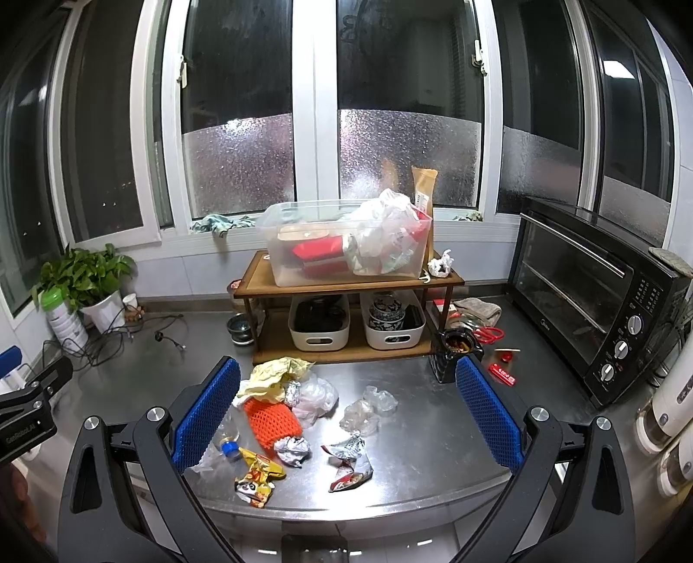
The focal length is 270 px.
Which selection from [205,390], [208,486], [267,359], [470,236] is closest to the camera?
[205,390]

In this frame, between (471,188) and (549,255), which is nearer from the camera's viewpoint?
(549,255)

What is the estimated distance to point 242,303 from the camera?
66.6cm

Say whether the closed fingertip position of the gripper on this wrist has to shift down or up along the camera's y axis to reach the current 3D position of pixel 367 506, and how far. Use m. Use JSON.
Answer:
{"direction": "down", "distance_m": 0.308}

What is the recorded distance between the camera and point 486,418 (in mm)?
79

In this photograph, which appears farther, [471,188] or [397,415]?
[471,188]

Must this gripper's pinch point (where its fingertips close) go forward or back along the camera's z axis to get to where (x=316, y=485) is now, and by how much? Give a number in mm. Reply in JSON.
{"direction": "forward", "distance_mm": 210}

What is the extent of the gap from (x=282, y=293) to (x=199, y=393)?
0.429 meters

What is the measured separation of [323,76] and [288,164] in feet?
0.856

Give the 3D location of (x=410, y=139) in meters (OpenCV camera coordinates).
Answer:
(0.178, -0.395, 0.630)

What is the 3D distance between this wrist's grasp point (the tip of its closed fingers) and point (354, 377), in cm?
45.7

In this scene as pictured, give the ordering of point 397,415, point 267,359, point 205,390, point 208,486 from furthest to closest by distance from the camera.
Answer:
1. point 267,359
2. point 397,415
3. point 208,486
4. point 205,390

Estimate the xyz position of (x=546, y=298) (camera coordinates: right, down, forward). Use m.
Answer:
(0.586, 0.041, 0.614)

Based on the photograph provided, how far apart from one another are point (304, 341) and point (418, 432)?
31.8cm

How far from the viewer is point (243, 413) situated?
46.2cm

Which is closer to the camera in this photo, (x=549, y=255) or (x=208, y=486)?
(x=208, y=486)

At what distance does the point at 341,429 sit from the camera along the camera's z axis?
1.448 ft

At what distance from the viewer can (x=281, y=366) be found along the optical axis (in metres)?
0.449

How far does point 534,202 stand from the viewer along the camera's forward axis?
612 millimetres

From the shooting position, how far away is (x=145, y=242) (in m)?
0.650

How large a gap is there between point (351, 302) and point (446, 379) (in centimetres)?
36.8

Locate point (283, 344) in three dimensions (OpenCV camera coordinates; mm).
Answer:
(-153, 149, 640)

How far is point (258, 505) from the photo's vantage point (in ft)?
0.958

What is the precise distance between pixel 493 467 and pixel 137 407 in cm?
75.0

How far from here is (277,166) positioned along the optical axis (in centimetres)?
64.4

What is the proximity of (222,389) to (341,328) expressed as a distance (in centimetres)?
54.7

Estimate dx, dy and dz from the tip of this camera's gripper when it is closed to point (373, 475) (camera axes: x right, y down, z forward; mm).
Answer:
(45, 278, 226)
